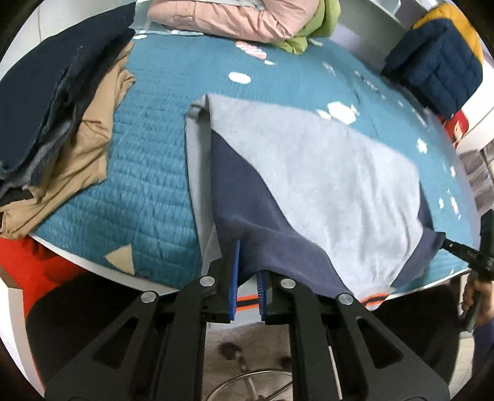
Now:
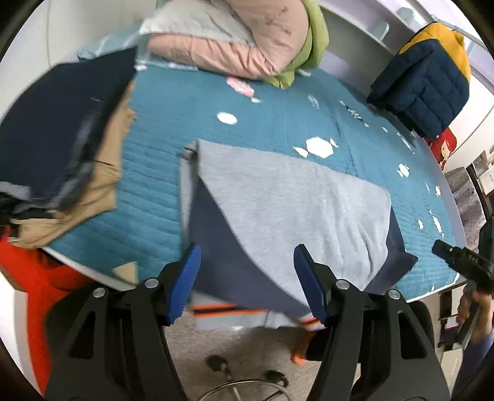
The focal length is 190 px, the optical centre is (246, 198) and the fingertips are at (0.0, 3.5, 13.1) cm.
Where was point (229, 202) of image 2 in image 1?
[257, 159]
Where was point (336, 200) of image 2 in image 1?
[371, 166]
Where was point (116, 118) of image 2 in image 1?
[108, 75]
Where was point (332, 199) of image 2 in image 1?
[367, 165]
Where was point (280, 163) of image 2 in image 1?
[307, 120]
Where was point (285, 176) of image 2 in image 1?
[315, 135]
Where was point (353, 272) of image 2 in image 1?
[392, 250]
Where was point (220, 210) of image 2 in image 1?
[248, 166]
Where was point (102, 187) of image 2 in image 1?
[88, 152]
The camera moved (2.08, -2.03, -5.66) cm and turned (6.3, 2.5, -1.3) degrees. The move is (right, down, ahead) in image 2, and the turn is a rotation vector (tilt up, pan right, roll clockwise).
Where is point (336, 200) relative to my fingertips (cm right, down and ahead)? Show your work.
Match in image 1: (371, 166)
Lens distortion: too large to triangulate
Estimated depth ≈ 31.8 cm
Right of the camera ≈ 16.4 cm
Down from the camera ≈ 0.3 cm
Offset = (right, down, depth) − fingertips = (16.4, 0.3, 31.8) − (0.0, 3.5, 13.1) = (16.4, -3.2, 18.7) cm
Between the fingers? no
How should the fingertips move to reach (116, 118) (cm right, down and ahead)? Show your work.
Match in image 1: (108, 75)
Lens distortion: too large to triangulate
Estimated depth ≈ 21.3 cm
Right of the camera ≈ -19.4 cm
Down from the camera ≈ -11.9 cm
Offset = (right, down, depth) − fingertips = (-19.4, -11.9, 21.3) − (0.0, 3.5, 13.1) = (-19.4, -15.4, 8.2) cm
Between the fingers? no
